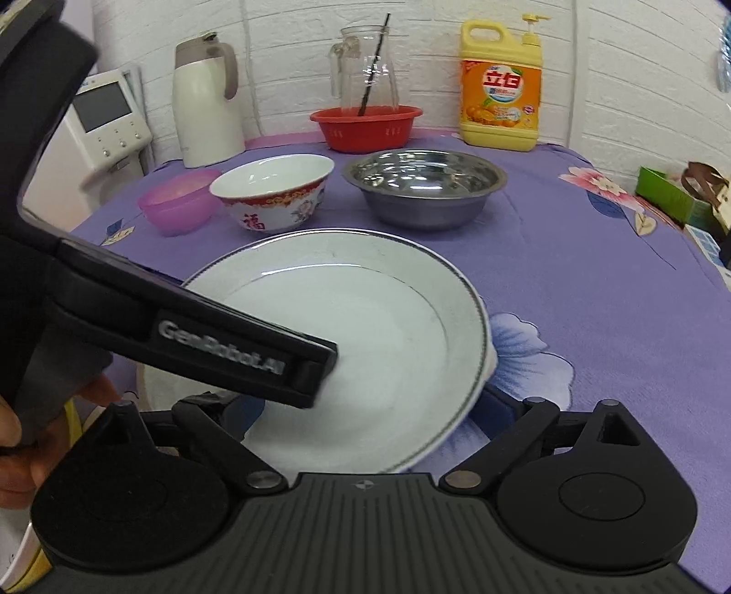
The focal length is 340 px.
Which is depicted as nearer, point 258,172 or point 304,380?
point 304,380

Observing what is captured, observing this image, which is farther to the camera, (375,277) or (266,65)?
(266,65)

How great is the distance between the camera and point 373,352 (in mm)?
159

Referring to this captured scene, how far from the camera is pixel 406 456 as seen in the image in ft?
0.34

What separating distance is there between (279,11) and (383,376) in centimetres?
68.8

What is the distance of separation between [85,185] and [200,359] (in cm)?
69.6

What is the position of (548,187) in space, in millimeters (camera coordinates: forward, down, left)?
(358, -133, -221)

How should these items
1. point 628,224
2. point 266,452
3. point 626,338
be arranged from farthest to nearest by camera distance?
point 628,224 → point 626,338 → point 266,452

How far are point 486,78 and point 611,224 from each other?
32.7cm

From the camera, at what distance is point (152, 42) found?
1.578 ft

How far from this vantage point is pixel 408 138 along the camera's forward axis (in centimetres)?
51.2

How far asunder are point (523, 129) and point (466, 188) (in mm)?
321

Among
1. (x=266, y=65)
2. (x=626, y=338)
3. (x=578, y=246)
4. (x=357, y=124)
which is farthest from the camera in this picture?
(x=266, y=65)

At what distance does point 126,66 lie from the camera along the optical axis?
1.634ft

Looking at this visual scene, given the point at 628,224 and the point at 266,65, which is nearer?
the point at 628,224

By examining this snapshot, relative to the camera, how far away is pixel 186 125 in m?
0.50

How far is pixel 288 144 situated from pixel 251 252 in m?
0.47

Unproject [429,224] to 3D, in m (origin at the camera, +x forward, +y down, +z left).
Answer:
(0.258, -0.056, -0.049)

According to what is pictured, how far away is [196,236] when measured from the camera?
0.992 feet

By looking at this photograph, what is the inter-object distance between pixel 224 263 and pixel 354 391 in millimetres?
120

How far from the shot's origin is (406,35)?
49.2 centimetres

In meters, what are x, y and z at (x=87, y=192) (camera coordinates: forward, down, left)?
(0.492, -0.212, 0.565)

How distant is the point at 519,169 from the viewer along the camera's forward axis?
41.0 cm
